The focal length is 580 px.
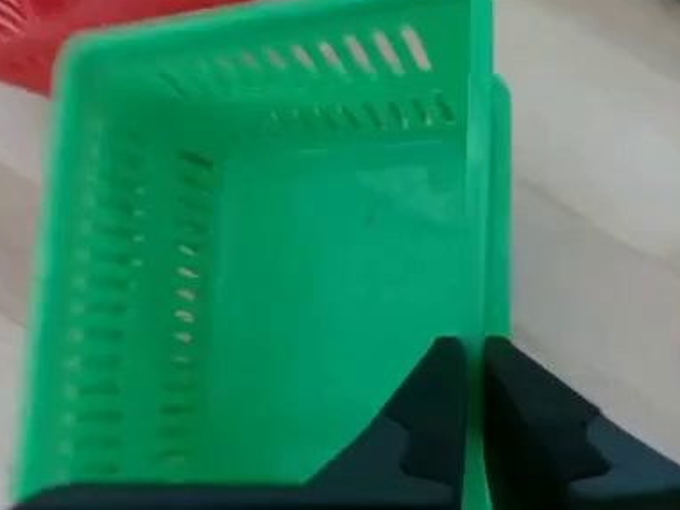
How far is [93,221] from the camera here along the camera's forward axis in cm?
16.0

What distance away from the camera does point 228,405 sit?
0.176 m

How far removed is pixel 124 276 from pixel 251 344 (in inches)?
1.56

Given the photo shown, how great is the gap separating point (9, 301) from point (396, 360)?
0.532ft

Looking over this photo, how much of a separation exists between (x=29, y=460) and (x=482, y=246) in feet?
0.378

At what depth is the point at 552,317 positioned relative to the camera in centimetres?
20.7

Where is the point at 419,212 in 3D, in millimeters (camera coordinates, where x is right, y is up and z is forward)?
(23, 12, 163)

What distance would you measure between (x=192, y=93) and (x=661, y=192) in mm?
169

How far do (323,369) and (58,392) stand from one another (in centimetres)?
6.6

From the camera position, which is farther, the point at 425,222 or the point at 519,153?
the point at 519,153

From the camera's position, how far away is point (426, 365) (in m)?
0.093

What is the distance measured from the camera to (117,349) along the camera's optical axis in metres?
0.162

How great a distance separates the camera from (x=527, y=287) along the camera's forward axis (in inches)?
8.28

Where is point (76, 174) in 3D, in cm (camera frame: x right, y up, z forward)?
(-6.6, 2.0, 15.8)

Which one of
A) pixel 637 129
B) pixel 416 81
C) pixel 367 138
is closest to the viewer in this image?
pixel 416 81

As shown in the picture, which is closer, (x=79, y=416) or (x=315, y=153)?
(x=79, y=416)

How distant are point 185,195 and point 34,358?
62mm

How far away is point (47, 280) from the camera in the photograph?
0.491ft

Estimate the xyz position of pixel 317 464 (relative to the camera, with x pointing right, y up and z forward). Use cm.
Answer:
(-0.6, -5.9, 16.2)

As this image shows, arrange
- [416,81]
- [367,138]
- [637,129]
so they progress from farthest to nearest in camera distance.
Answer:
[637,129]
[367,138]
[416,81]

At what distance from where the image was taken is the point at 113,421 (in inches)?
6.25

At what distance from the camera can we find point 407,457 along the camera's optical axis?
6.3 centimetres
